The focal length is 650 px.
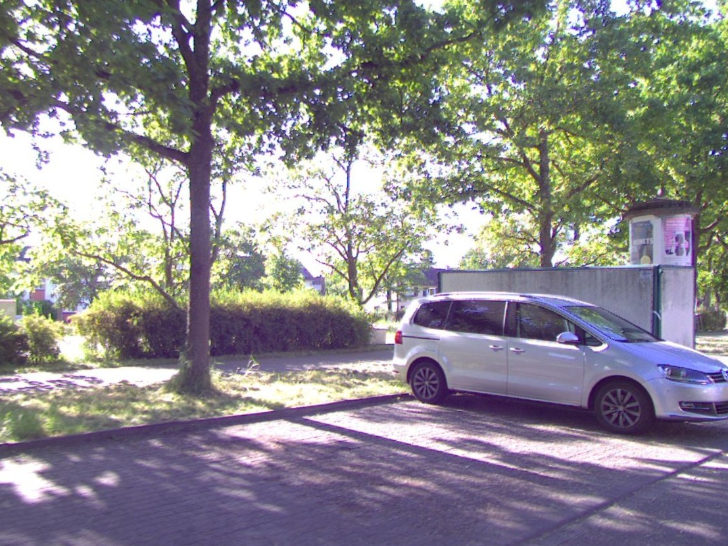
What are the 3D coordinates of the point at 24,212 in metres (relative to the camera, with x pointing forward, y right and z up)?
(14.96, -8.25, 1.45)

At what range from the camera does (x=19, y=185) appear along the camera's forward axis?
15.4 meters

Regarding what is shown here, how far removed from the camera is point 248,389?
34.2 feet

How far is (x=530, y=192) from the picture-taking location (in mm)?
23205

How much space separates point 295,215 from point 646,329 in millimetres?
18390

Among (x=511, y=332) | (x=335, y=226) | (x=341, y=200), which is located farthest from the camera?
(x=341, y=200)

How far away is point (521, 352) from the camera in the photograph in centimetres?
954

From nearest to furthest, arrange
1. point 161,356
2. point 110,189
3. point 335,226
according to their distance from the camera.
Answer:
point 161,356
point 110,189
point 335,226

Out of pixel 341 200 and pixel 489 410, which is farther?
pixel 341 200

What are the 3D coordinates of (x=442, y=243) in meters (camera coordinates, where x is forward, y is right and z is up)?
(24.45, 2.73, 1.01)

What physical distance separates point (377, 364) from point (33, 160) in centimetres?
915

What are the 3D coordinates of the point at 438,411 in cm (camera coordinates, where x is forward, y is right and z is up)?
(946, 104, -190)

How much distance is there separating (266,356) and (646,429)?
12.4 meters

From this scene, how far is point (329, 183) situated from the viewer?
2543cm

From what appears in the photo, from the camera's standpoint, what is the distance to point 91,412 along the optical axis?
318 inches

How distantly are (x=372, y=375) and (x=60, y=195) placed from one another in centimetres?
967

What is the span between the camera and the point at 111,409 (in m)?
8.21

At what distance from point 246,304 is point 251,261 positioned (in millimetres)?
43442

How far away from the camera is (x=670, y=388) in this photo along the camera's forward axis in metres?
8.35

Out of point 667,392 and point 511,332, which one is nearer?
point 667,392

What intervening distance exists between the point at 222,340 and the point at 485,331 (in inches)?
455

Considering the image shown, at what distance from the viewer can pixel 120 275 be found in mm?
18603
